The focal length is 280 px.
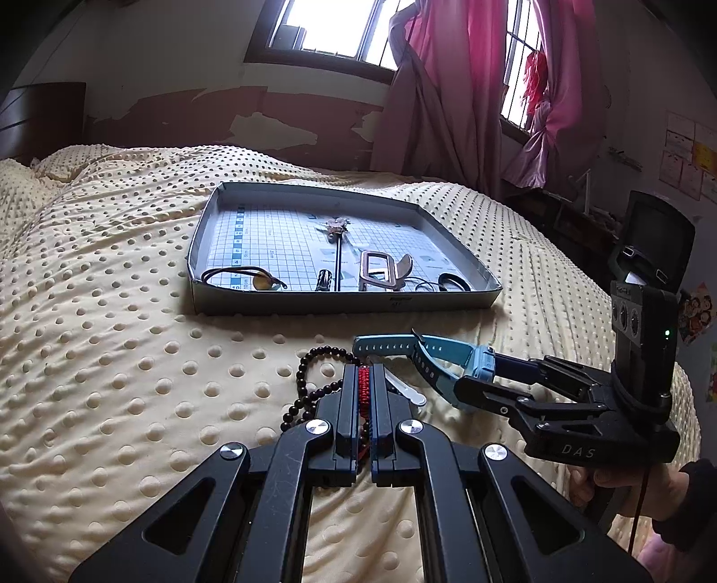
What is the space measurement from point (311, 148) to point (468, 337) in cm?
105.6

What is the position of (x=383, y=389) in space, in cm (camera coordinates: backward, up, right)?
(-9.6, -3.1, 0.8)

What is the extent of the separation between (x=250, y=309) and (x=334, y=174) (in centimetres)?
84.3

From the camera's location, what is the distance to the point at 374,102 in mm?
939

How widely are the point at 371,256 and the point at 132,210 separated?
32.7cm

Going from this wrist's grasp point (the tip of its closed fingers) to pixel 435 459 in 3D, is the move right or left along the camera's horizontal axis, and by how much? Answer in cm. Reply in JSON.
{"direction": "right", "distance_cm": 2.0}

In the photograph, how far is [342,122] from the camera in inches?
38.20

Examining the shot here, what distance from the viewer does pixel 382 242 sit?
381 mm

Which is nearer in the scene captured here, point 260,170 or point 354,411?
point 354,411

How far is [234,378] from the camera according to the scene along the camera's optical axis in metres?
0.151

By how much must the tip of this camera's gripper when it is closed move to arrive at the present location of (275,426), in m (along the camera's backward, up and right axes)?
(-0.005, -0.033, -0.046)

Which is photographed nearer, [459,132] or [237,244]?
[237,244]

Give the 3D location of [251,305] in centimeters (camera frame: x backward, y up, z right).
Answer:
(-19.9, -0.2, -8.2)

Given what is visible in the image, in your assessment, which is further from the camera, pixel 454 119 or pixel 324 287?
pixel 454 119

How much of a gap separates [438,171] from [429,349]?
114.9 centimetres

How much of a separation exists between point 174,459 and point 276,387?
0.077m

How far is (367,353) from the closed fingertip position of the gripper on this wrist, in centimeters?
7.0

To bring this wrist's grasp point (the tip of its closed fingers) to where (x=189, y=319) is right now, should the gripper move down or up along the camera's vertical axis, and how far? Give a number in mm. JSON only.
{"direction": "up", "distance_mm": 22}

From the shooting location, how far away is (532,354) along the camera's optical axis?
247 millimetres

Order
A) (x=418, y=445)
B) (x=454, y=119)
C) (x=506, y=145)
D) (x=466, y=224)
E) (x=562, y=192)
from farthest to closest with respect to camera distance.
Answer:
(x=562, y=192)
(x=506, y=145)
(x=454, y=119)
(x=466, y=224)
(x=418, y=445)

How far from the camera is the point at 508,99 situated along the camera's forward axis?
1.035 meters

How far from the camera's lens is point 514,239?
510mm

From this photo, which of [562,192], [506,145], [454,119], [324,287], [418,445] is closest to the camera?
[418,445]

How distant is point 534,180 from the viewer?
107.3 centimetres

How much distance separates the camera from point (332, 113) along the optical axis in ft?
3.086

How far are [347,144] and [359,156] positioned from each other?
79mm

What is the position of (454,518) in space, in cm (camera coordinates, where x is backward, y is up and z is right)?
(-4.0, -4.3, 1.9)
